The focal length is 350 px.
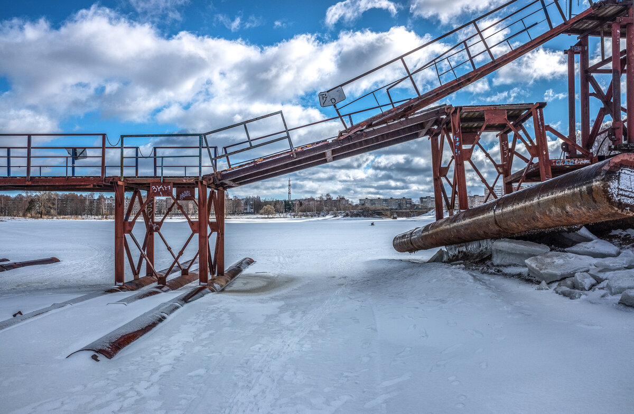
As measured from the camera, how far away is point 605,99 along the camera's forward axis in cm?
1224

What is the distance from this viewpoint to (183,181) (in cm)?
1050

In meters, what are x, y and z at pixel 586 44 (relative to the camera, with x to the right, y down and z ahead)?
(9.32, -5.64, 12.12)

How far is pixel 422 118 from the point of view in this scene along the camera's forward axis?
10539 millimetres

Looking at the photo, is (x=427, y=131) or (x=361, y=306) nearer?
(x=361, y=306)

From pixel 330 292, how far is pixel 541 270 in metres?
4.79

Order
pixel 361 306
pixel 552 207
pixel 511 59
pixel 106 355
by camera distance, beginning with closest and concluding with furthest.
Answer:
pixel 106 355
pixel 552 207
pixel 361 306
pixel 511 59

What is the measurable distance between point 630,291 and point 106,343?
699 centimetres

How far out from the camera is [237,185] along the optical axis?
1246cm

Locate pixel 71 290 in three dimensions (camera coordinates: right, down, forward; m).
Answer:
(-7.22, 2.44, 10.30)

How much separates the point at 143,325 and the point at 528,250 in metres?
7.56

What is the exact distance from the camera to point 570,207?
5590 millimetres

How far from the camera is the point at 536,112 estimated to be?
392 inches

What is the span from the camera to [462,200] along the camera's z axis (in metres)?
10.1

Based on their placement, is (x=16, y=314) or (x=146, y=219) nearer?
(x=16, y=314)

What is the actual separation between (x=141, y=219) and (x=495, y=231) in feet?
263

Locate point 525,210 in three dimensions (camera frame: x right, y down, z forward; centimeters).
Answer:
(399, 7, 670)

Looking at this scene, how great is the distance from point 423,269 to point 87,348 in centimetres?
778

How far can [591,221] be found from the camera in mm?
5570

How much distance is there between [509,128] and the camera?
1130cm

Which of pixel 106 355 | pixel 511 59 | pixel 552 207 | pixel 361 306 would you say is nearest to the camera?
pixel 106 355

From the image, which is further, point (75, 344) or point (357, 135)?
point (357, 135)

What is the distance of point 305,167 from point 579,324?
9076 mm
